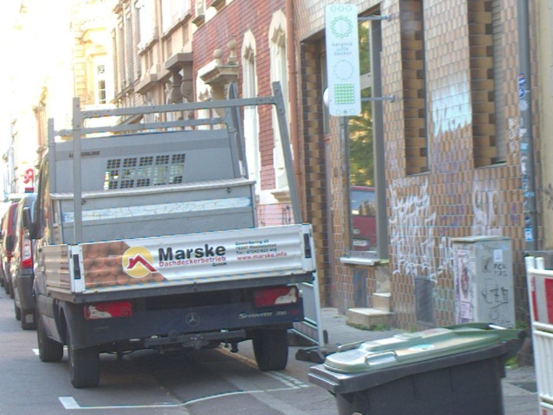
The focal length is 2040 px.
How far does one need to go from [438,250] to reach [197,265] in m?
4.71

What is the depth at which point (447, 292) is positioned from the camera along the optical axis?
20.9 m

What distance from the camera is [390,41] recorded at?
23.6 meters

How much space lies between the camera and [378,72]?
22153 millimetres

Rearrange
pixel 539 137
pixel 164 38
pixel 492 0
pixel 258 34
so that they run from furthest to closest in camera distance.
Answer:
1. pixel 164 38
2. pixel 258 34
3. pixel 492 0
4. pixel 539 137

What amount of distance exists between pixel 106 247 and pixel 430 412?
32.6ft

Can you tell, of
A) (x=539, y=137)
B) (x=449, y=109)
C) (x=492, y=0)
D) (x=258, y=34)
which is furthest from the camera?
(x=258, y=34)

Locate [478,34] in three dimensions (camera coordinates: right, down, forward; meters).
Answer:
(1.88, -1.60, 19.16)

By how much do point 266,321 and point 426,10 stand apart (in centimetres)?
546

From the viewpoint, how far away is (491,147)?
18.9 meters

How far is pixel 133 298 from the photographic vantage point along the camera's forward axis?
56.5 feet

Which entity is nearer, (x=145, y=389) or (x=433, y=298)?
(x=145, y=389)

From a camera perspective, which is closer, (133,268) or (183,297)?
(133,268)

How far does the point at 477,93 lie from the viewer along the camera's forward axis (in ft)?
63.0

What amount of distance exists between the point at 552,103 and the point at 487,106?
82.7 inches

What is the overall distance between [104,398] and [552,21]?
15.8 feet

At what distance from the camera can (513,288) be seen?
17.1 meters

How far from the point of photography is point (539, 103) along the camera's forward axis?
16.7 m

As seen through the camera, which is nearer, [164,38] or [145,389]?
[145,389]

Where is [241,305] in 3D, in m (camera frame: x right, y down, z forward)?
(-0.29, 0.84, 17.52)

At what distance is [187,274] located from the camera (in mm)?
17093

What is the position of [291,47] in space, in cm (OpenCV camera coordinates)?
(23, -239, 3087)

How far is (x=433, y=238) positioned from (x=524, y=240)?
4.34m
